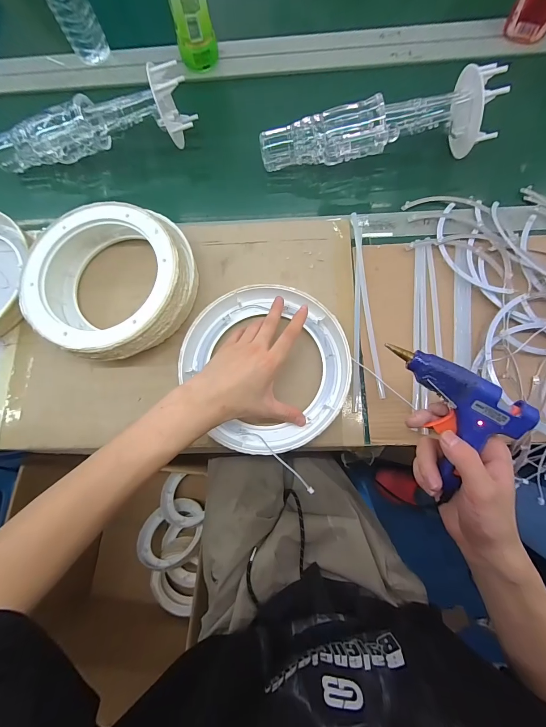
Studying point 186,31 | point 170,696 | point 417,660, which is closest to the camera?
point 170,696

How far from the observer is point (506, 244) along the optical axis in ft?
1.38

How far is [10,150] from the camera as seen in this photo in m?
0.51

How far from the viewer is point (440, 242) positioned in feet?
1.44

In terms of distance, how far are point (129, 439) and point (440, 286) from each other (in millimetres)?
429

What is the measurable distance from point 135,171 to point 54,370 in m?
0.39

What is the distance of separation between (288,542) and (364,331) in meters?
0.32

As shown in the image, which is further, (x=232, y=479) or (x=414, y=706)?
(x=232, y=479)

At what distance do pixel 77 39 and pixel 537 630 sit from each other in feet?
3.37

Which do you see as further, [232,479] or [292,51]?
[292,51]

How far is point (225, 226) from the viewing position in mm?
475

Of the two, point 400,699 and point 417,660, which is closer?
point 400,699

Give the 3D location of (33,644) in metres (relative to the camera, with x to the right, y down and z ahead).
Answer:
(-0.170, 0.199, 0.218)

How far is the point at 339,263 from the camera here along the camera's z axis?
0.45m

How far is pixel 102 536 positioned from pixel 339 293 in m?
1.22

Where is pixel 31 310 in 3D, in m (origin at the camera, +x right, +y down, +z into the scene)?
(-0.305, -0.068, 0.390)

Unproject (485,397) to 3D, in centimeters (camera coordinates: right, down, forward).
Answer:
(17.8, 2.9, 25.9)

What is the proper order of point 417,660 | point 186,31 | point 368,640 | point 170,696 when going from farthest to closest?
point 186,31 → point 368,640 → point 417,660 → point 170,696

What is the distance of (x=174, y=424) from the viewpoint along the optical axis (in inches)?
11.56

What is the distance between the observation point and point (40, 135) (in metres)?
0.46

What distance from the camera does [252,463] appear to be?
0.46 meters

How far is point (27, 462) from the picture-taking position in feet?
2.48

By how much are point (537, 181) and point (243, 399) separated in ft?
3.41
